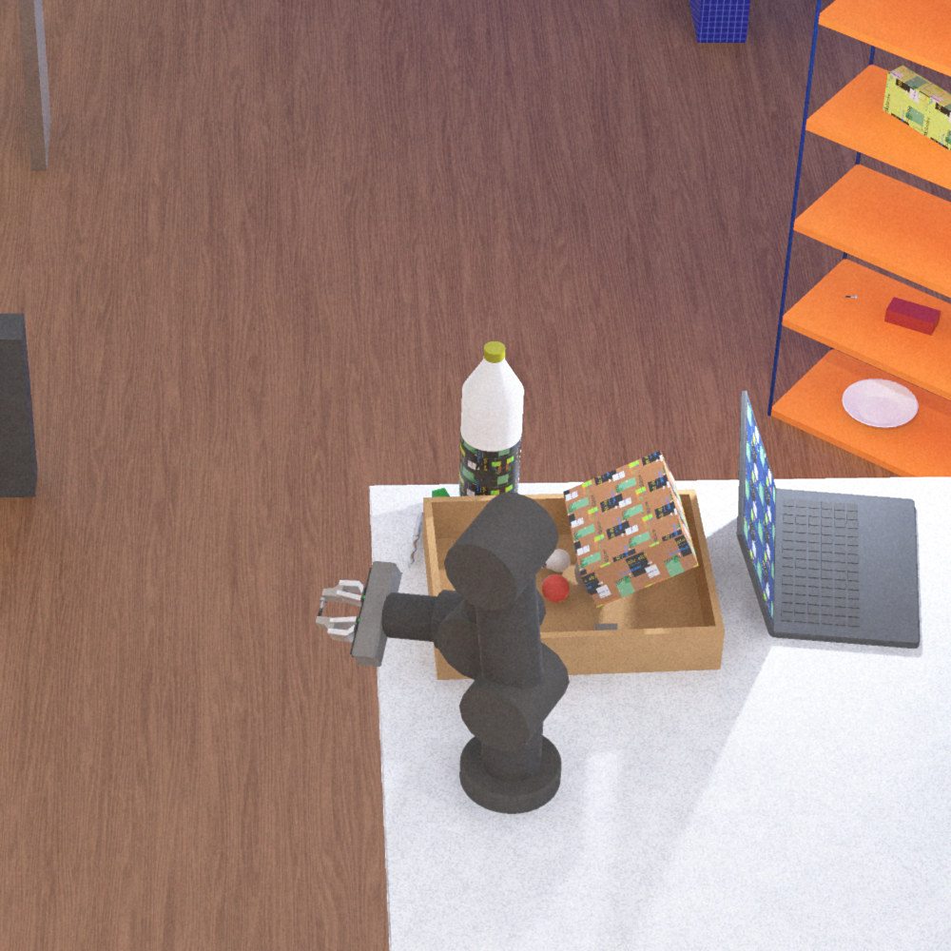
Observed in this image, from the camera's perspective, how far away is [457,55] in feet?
22.970

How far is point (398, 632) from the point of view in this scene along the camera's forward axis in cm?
409.9

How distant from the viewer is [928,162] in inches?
217.83

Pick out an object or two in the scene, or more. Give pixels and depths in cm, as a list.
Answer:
- laptop (826, 556): 450.4 cm
- ball (555, 588): 440.2 cm

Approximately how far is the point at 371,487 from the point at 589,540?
1.406ft

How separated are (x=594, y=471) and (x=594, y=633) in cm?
167.3

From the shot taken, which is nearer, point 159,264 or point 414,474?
point 414,474

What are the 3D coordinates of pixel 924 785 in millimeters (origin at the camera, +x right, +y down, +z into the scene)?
(610, 420, 4184)

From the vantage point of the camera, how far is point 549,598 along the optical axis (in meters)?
4.412

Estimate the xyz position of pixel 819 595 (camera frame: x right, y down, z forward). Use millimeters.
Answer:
(495, 173, 4441)

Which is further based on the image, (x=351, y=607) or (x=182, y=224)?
(x=182, y=224)

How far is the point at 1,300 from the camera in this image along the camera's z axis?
20.597ft

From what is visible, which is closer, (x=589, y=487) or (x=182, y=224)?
(x=589, y=487)

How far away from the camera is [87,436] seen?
5.969 metres

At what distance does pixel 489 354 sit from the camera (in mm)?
4363

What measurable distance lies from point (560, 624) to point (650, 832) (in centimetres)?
40.8

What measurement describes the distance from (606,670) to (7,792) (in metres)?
1.386

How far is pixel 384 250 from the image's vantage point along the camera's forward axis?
21.139 ft
